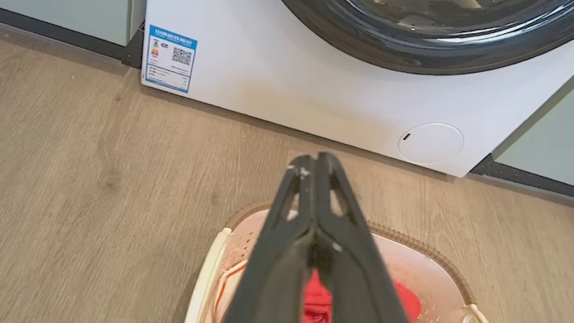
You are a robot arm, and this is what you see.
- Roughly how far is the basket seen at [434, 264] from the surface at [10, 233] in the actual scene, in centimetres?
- That's roughly 49.8 centimetres.
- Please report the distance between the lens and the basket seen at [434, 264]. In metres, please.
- Approximately 0.477 metres.
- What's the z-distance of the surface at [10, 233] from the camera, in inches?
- The surface at [10, 233] sits about 20.1 inches away.
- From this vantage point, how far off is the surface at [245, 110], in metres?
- The depth is 0.677 metres.
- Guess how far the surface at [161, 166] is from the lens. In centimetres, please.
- Its depth is about 61.7 centimetres.
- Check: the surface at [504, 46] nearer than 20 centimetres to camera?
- no
